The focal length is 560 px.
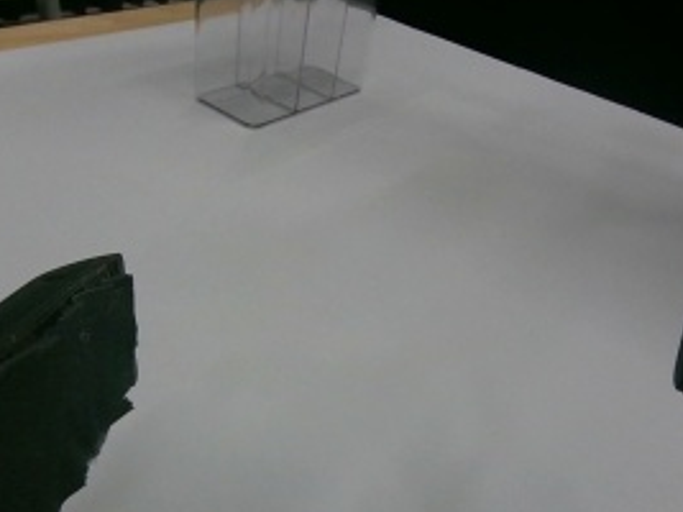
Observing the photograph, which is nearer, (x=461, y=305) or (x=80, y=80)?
(x=461, y=305)

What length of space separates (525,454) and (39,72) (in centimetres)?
38.6

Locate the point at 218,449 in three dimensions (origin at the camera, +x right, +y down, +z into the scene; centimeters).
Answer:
(-4.1, 6.5, 18.8)

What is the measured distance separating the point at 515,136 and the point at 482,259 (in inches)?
7.01

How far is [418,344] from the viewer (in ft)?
0.79

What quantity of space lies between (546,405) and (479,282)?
0.249ft

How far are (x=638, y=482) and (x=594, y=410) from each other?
32mm

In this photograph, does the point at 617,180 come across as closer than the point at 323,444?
No

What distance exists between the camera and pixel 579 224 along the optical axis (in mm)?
347

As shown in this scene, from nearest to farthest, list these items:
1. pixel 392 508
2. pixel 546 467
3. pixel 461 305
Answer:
pixel 392 508 < pixel 546 467 < pixel 461 305

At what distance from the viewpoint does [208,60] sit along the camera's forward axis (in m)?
0.37

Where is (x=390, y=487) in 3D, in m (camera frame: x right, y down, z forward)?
(0.017, 0.078, 0.186)

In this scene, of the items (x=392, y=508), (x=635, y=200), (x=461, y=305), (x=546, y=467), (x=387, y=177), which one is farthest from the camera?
(x=635, y=200)

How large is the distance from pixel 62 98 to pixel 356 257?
229 millimetres

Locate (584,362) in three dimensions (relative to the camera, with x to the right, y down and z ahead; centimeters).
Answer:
(11.1, 4.8, 25.0)

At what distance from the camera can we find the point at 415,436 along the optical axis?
0.670 ft

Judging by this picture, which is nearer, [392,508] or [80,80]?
[392,508]

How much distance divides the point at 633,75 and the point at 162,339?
2.441ft

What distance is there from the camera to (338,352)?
0.23m

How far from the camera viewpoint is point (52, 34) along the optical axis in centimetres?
47.9

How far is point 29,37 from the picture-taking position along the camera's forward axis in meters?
0.47

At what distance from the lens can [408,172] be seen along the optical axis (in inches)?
14.21

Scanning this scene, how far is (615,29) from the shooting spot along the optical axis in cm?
73.4
